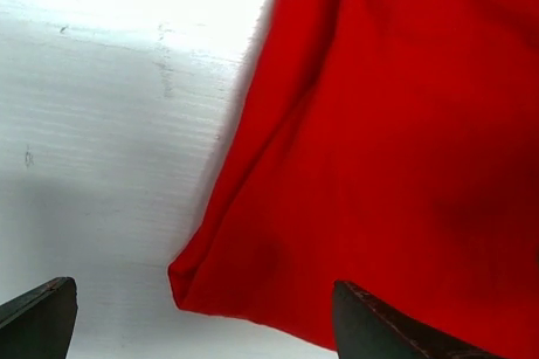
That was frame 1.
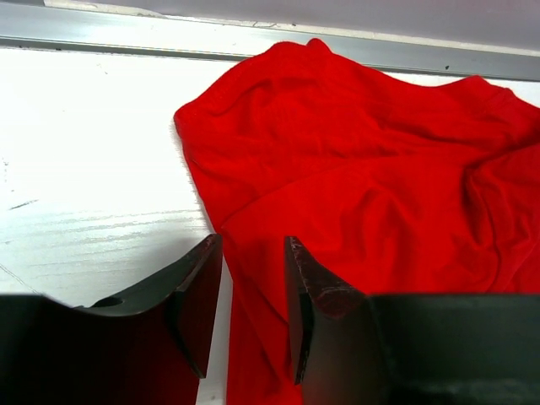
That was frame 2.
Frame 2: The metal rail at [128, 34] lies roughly 14.4 cm from the fingertips.
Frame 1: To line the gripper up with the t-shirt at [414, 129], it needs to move 9.0 cm to the right.
